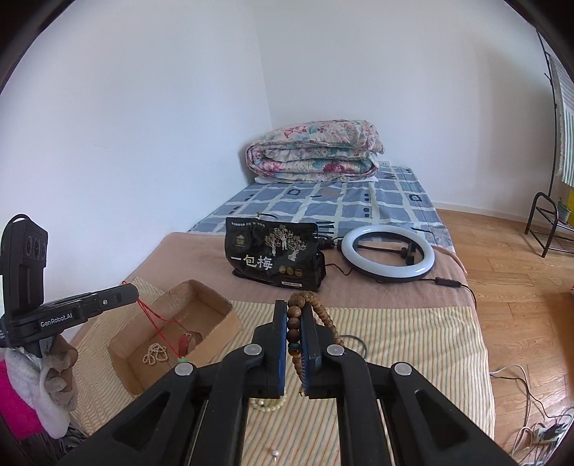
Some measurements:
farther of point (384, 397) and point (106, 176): Point (106, 176)
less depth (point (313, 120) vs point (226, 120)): Point (226, 120)
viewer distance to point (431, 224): 66.2 cm
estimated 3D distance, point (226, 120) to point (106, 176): 73.9 cm
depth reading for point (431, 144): 118.4 cm
